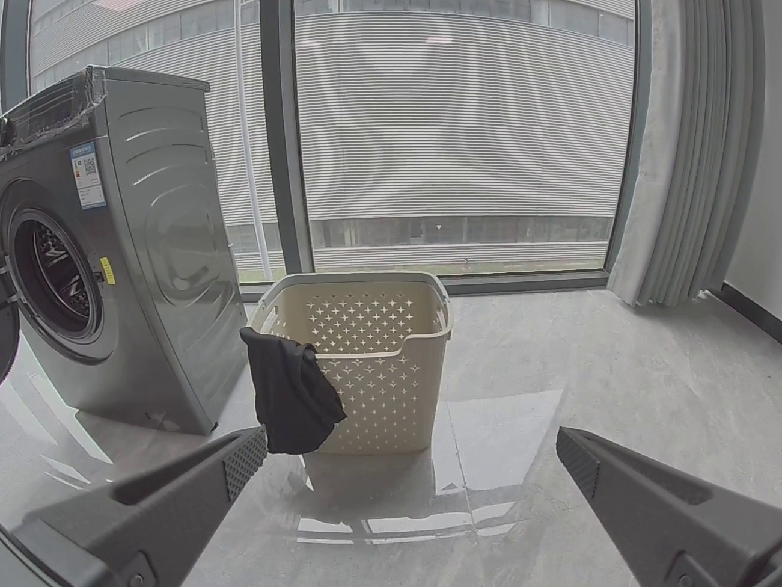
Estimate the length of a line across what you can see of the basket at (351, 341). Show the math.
True size ~ 41.7 cm
Edges: (351, 273), (351, 453)
Size in the image = 453 - 273 = 180 px
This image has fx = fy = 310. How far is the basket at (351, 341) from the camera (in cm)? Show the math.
Depth = focal length * true size / size in the image = 310 * 41.7 / 180 = 71.8 cm
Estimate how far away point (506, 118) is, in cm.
111.6
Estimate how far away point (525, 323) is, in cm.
113.8
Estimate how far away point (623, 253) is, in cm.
117.3
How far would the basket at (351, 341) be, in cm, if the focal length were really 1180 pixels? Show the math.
Depth = focal length * true size / size in the image = 1180 * 41.7 / 180 = 273.4 cm
